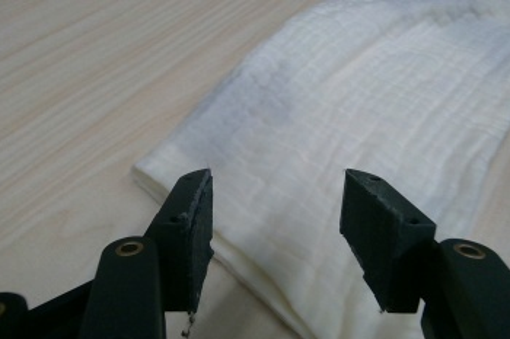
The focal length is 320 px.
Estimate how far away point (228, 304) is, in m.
0.133
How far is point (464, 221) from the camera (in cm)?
15.2
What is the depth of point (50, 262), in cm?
13.8
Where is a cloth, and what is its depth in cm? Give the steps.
Pixel: (382, 90)
Edges: (281, 31), (474, 214)
Size in the image = sqrt((474 - 281)**2 + (214 - 31)**2) = 266 px
Real size ~ 15.5 cm
Distance from the camera = focal length * real size / size in the image = 320 * 15.5 / 266 = 18.6 cm
